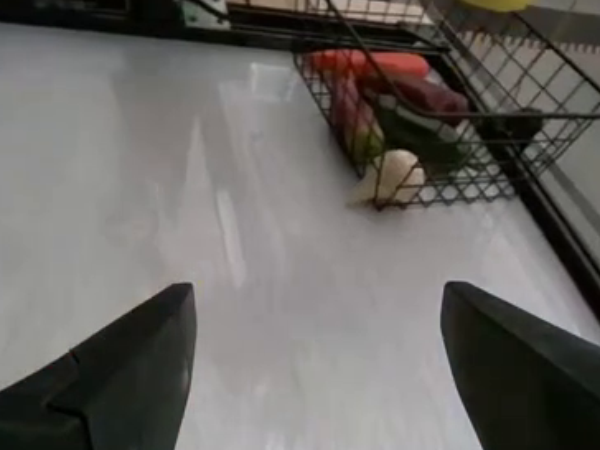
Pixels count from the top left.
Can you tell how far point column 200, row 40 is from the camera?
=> about 607 mm
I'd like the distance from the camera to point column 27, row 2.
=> about 538 mm
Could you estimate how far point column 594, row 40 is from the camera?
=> about 3382 mm
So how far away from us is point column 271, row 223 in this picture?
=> about 444 mm
